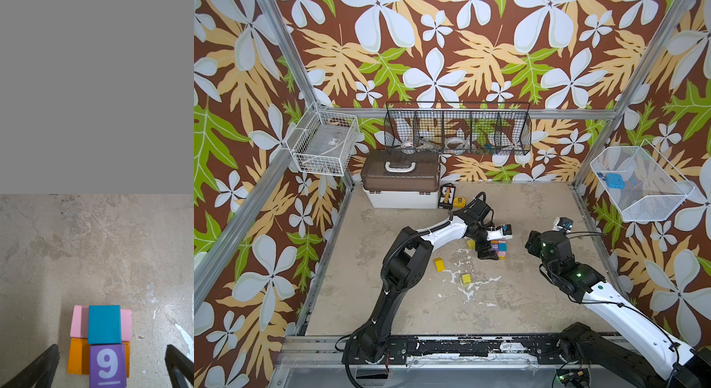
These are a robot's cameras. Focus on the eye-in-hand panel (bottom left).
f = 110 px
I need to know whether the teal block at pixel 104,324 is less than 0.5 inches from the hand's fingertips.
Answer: No
